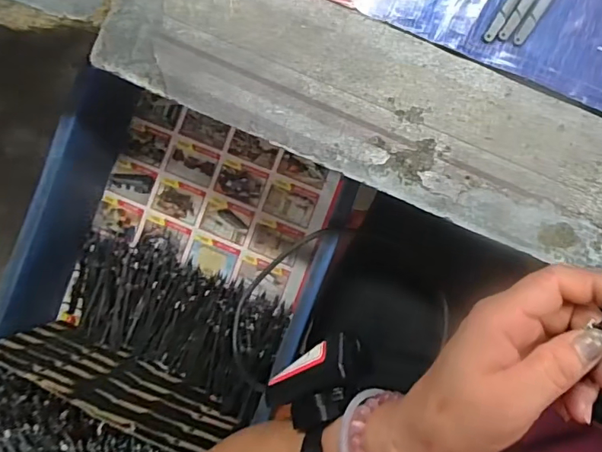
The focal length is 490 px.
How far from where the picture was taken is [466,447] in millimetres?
240

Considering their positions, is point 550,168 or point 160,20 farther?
point 160,20

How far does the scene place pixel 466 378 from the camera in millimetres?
237

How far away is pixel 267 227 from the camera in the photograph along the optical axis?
1.766 ft

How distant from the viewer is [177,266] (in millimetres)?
555

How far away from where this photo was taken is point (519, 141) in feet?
0.948

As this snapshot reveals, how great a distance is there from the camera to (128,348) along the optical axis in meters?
0.585

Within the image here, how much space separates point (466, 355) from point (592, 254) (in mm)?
113

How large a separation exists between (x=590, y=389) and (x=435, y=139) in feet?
0.544

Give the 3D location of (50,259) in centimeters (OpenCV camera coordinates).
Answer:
(-24.8, 2.9, 57.6)

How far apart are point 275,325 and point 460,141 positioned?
0.918 feet

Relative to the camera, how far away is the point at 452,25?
0.293m

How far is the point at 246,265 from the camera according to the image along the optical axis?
1.809 feet

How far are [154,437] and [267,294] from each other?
0.152 meters

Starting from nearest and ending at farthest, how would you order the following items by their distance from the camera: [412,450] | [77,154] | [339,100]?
[412,450] → [339,100] → [77,154]

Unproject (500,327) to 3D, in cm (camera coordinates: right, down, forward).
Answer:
(9.9, 5.0, 23.6)

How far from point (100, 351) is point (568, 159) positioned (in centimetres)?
50.9

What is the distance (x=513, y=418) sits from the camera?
0.225 m

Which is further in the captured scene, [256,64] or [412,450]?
[256,64]

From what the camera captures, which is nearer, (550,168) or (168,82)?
(550,168)

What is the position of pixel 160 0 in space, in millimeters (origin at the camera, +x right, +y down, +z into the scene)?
(-96, -161, 357)

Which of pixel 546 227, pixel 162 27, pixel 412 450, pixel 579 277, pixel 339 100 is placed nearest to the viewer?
pixel 579 277

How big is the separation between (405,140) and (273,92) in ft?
0.318
